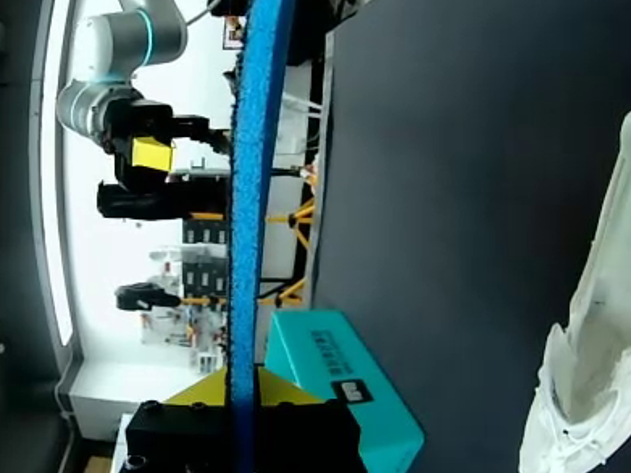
The image puts pixel (81, 333) at a depth of 302.5 cm.
The direct distance between pixel (191, 354) and pixel (238, 283) works out to 377.7 cm.
Taking depth into account, pixel (536, 233) and pixel (81, 333) are 404.8 cm apart.
The depth of pixel (536, 233) is 29.5 cm.
From the lens, pixel (191, 354) is about 337.8 cm away.
In this photo, of pixel (404, 173) and pixel (238, 283), the more distant one is pixel (404, 173).
